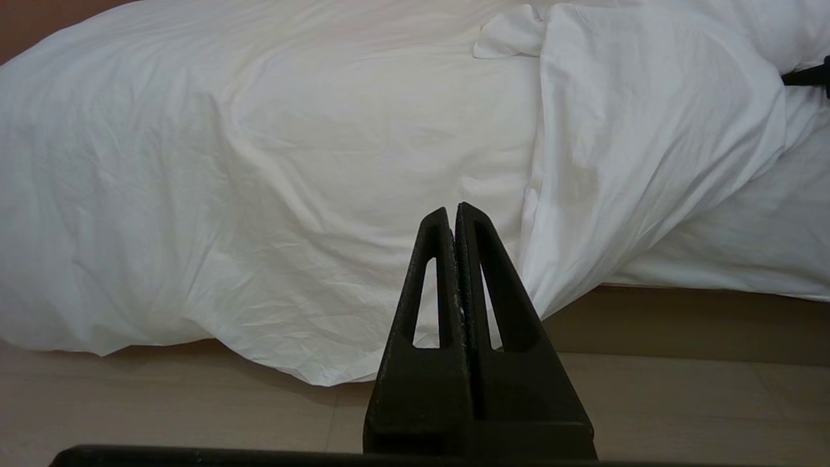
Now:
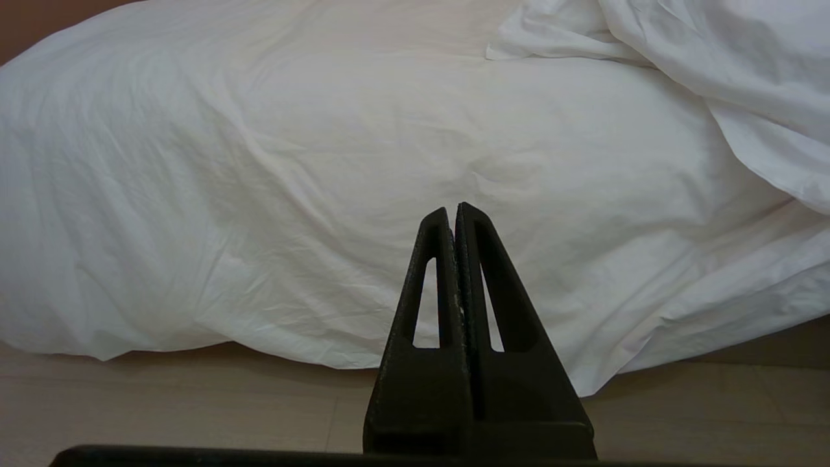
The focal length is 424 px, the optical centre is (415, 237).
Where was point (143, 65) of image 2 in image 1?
[141, 65]
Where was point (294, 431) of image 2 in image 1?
[283, 430]
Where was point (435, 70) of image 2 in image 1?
[424, 71]
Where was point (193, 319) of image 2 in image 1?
[183, 314]
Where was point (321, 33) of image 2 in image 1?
[316, 36]
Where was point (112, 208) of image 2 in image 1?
[107, 203]
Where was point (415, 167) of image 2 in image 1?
[401, 165]
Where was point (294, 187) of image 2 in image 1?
[282, 184]
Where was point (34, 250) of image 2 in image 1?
[32, 243]
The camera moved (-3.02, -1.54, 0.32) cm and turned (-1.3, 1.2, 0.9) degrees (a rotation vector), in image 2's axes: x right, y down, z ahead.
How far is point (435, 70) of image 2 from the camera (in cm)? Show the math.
Match in image 1: (424, 71)
Lens distortion: small
Corrected for the turn = (424, 71) rotated by (1.3, -1.2, -0.9) degrees = (412, 60)
Shift in x = 412 − 435 = -23 px
Pixels from centre = 412 − 415 = -3 px
Depth = (focal length × move right − pixels from centre × move ahead) ÷ shift = (424 × (-3.02) − (-3) × 0.32) ÷ (-23) = (-1280.48 − (-0.96)) ÷ (-23) = -1279.52 ÷ (-23) = 55.6 cm
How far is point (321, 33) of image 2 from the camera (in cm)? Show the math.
Match in image 1: (316, 36)
Lens distortion: small
Corrected for the turn = (316, 36) rotated by (1.3, -1.2, -0.9) degrees = (302, 25)
Shift in x = 302 − 321 = -19 px
Pixels from centre = 302 − 415 = -113 px
Depth = (focal length × move right − pixels from centre × move ahead) ÷ shift = (424 × (-3.02) − (-113) × 0.32) ÷ (-19) = (-1280.48 − (-36.16)) ÷ (-19) = -1244.32 ÷ (-19) = 65.5 cm
